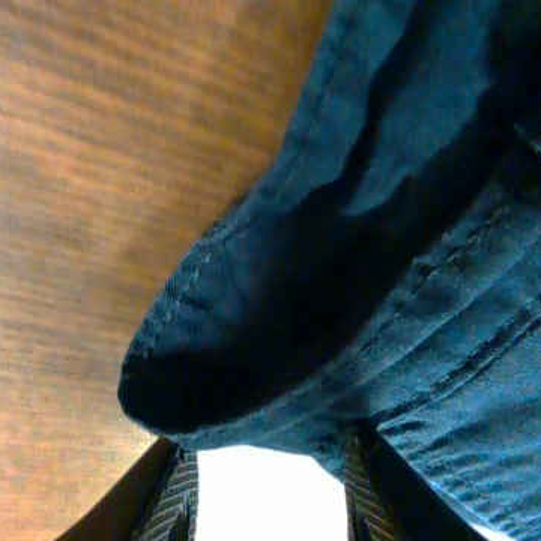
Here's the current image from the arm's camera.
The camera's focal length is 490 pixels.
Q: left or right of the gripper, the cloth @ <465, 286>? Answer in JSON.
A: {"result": "right"}
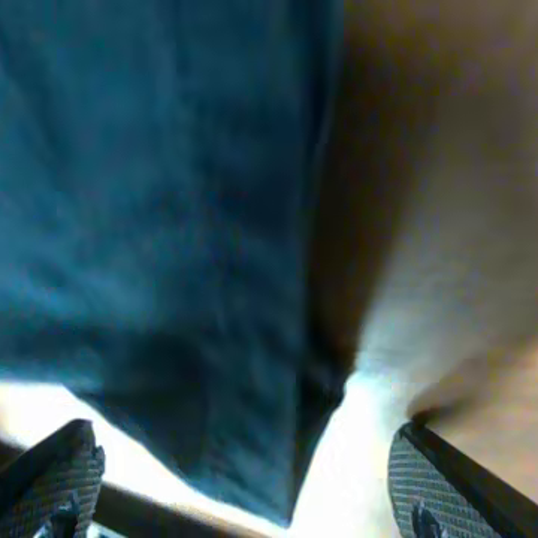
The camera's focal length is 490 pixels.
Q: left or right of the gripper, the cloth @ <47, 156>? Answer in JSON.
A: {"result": "left"}
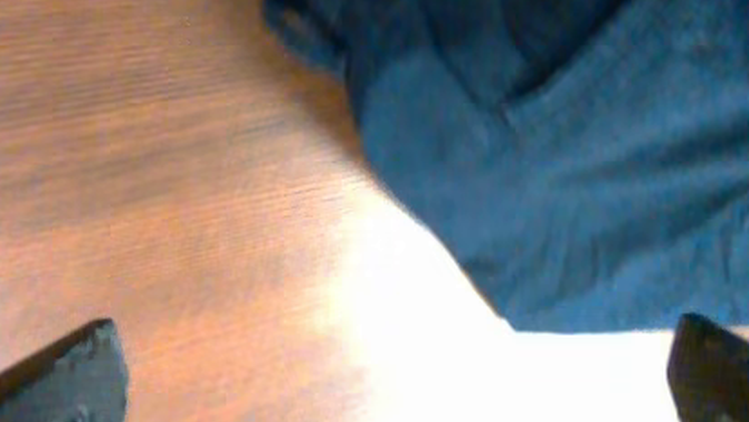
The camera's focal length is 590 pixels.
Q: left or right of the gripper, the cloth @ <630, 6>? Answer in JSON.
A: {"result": "right"}
